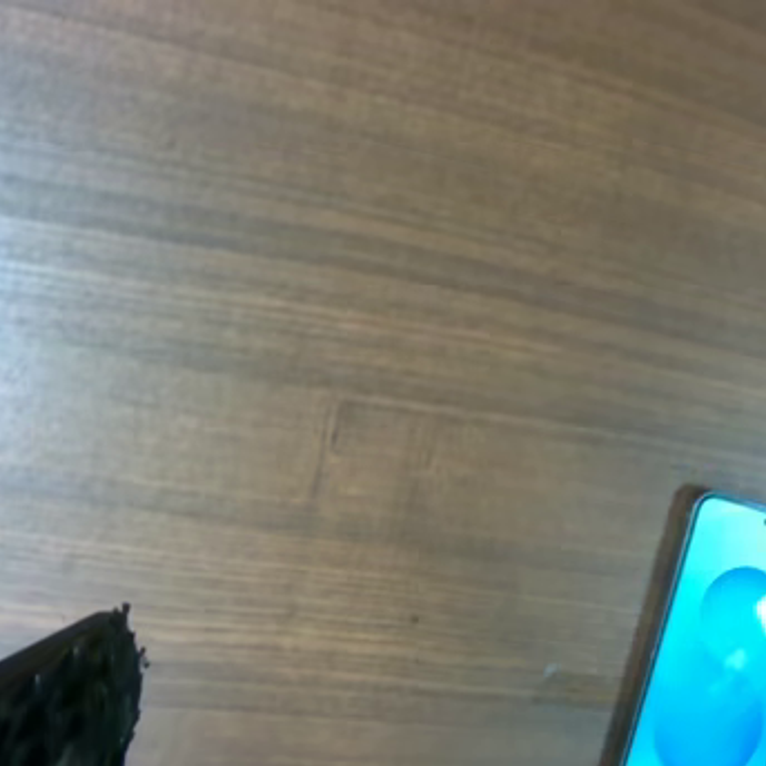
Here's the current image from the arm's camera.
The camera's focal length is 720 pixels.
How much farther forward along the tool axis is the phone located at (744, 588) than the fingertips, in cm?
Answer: ~16.9 centimeters
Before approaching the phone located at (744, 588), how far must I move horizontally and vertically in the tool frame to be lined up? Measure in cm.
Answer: right 10.8 centimeters, down 13.3 centimeters
